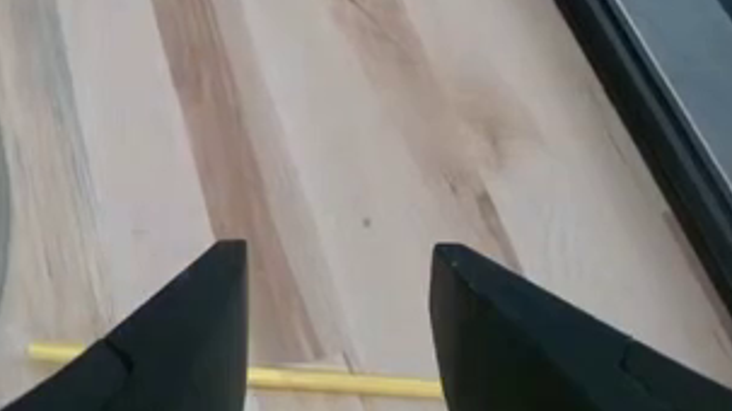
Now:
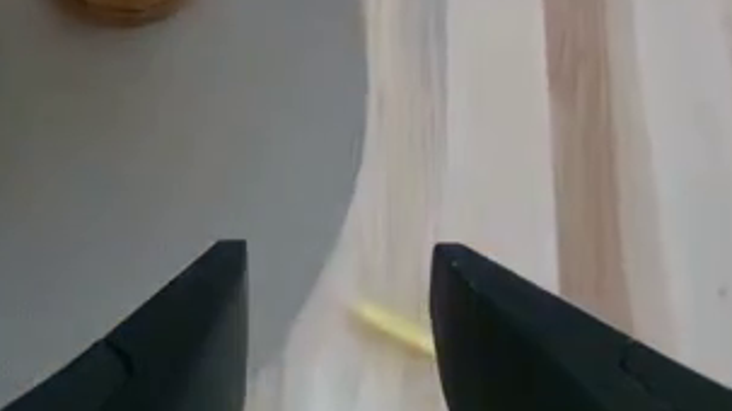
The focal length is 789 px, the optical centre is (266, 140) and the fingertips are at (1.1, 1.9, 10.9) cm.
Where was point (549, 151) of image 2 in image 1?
[187, 143]
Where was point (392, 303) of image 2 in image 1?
[64, 334]
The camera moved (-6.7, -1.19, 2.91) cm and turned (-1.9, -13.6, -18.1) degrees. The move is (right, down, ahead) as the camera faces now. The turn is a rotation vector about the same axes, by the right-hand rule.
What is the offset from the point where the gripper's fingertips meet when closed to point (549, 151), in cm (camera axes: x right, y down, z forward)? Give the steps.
Same point in image 1: (187, 143)
Lens distortion: small
With the camera's turn undone = (187, 143) rotated by (1.9, 13.6, 18.1) degrees = (379, 122)
Disparity in x = 379 - 549 = -170 px
Pixels from centre = 379 - 266 = 113 px
Depth = (focal length × move right - pixels from centre × move ahead) / disparity = (789 × (-6.7) - 113 × 2.91) / (-170) = (-5286.3 - 328.83) / (-170) = -5615.13 / (-170) = 33.0 cm
Right of the camera = (x - centre x) × depth / focal length = (549 - 266) × 33.0 / 789 = 11.8 cm
Down from the camera = (y - centre y) × depth / focal length = (151 - 140) × 33.0 / 789 = 0.5 cm
From the fingertips = (right, down, depth) - fingertips = (11.8, 0.5, 33.0) - (1.1, 1.9, 10.9) = (10.7, -1.4, 22.1) cm
Between the fingers? no
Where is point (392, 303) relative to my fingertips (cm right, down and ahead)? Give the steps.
Same point in image 1: (64, 334)
Lens distortion: small
With the camera's turn undone = (64, 334) rotated by (1.9, 13.6, 18.1) degrees = (210, 260)
Disparity in x = 210 - 392 = -182 px
Pixels from centre = 210 - 266 = -56 px
Depth = (focal length × move right - pixels from centre × move ahead) / disparity = (789 × (-6.7) - (-56) × 2.91) / (-182) = (-5286.3 - (-162.96)) / (-182) = -5123.34 / (-182) = 28.2 cm
Right of the camera = (x - centre x) × depth / focal length = (392 - 266) × 28.2 / 789 = 4.5 cm
Down from the camera = (y - centre y) × depth / focal length = (303 - 140) × 28.2 / 789 = 5.8 cm
From the fingertips = (right, down, depth) - fingertips = (4.5, 5.8, 28.2) - (1.1, 1.9, 10.9) = (3.4, 3.9, 17.3) cm
Between the fingers? no
